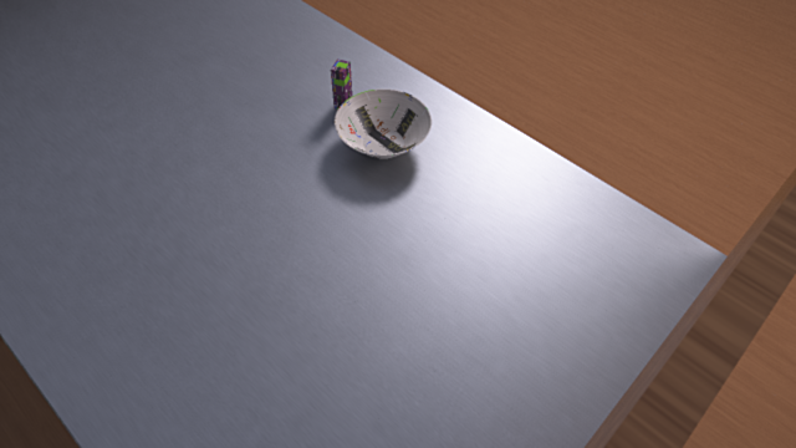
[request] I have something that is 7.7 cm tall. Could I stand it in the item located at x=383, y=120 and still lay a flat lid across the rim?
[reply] nope
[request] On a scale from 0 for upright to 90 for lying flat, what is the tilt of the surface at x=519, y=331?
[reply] 90 deg
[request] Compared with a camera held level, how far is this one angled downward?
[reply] 52 deg
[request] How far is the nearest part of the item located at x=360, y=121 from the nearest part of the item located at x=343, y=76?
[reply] 2.6 cm
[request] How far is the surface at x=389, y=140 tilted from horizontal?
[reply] 0 deg
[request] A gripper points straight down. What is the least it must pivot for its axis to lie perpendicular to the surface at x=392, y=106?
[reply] 50 deg
